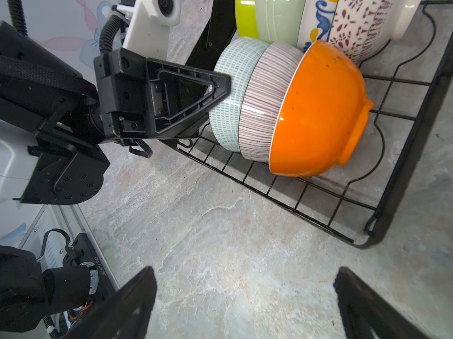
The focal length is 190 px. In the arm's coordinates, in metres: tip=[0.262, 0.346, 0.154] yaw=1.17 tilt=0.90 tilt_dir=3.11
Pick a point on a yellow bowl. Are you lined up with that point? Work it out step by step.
Yellow bowl: pixel (249, 27)
Spot straight below the gripper: (300, 260)
Error right in the image: about -0.021 m
Error up in the image: about 0.240 m
Image right, in the arm's axes = (cos(yaw), sin(yaw)) = (cos(1.17), sin(1.17)) = (0.390, 0.921)
Image up, in the arm's axes = (-sin(yaw), cos(yaw)) = (-0.921, 0.390)
Move = error right * image right + error up * image up = -0.021 * (0.390, 0.921) + 0.240 * (-0.921, 0.390) = (-0.229, 0.074) m
Target = tip + move = (0.262, 0.346) + (-0.229, 0.074) = (0.033, 0.420) m
Distance to move = sqrt((-0.229)^2 + 0.074^2) = 0.241 m
Lined up (within 0.02 m)? 0.241 >= 0.02, so no
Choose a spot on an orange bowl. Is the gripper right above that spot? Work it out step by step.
Orange bowl: pixel (326, 105)
Spot straight below the gripper: (300, 260)
Error right in the image: about 0.048 m
Error up in the image: about 0.107 m
Image right, in the arm's axes = (cos(yaw), sin(yaw)) = (cos(1.17), sin(1.17)) = (0.390, 0.921)
Image up, in the arm's axes = (-sin(yaw), cos(yaw)) = (-0.921, 0.390)
Move = error right * image right + error up * image up = 0.048 * (0.390, 0.921) + 0.107 * (-0.921, 0.390) = (-0.080, 0.086) m
Target = tip + move = (0.262, 0.346) + (-0.080, 0.086) = (0.182, 0.432) m
Distance to move = sqrt((-0.080)^2 + 0.086^2) = 0.117 m
Lined up (within 0.02 m)? 0.117 >= 0.02, so no
